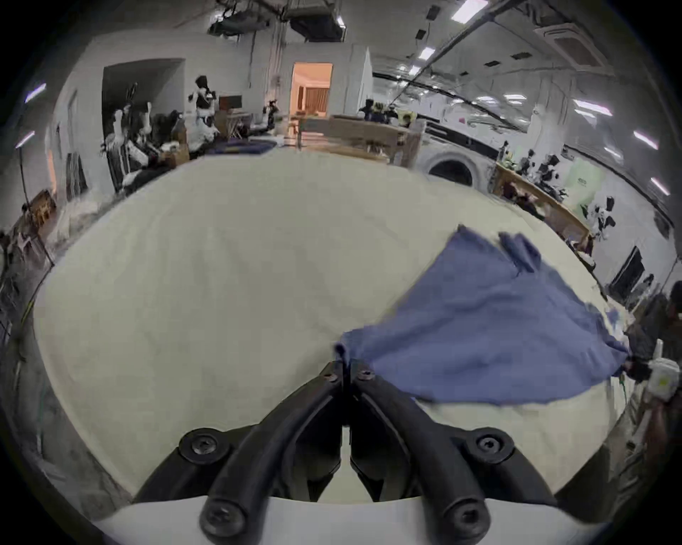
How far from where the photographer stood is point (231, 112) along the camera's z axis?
3242 mm

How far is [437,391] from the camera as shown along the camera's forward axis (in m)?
0.141

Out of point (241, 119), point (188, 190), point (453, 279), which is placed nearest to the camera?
point (453, 279)

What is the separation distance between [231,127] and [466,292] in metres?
4.689

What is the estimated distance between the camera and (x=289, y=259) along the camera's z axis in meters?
0.257

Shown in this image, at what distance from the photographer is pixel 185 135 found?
106.91 inches

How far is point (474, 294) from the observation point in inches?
9.46

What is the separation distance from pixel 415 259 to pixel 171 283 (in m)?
0.343

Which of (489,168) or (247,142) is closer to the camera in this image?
(247,142)

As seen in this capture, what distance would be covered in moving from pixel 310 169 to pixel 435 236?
423 mm

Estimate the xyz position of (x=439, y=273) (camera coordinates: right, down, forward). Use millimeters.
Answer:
(142, 0, 271)

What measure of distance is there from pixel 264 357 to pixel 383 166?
85.7 cm

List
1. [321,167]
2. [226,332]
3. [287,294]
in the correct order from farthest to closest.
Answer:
[321,167] > [287,294] > [226,332]

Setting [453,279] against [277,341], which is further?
[453,279]

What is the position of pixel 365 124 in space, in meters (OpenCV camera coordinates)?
(0.156, -0.976, 1.087)

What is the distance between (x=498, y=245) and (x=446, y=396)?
1.444ft

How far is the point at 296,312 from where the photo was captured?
0.201 meters

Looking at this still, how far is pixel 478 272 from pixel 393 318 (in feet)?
0.660

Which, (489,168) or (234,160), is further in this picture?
(489,168)

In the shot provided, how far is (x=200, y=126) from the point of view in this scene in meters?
2.161

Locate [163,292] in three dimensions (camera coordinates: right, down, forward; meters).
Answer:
(-0.216, 0.023, 0.182)

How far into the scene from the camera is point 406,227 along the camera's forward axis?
1.204ft

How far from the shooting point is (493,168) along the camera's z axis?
103.3 cm
